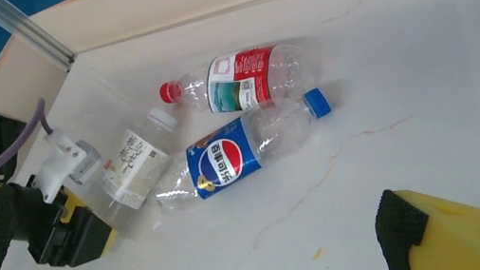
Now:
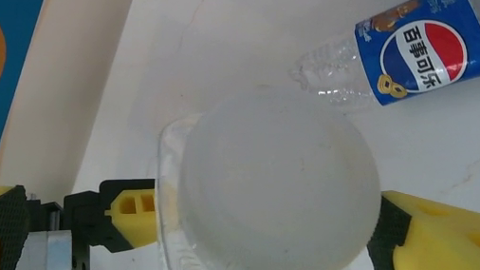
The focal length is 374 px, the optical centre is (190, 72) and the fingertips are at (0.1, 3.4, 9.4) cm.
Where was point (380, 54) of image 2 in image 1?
[199, 162]
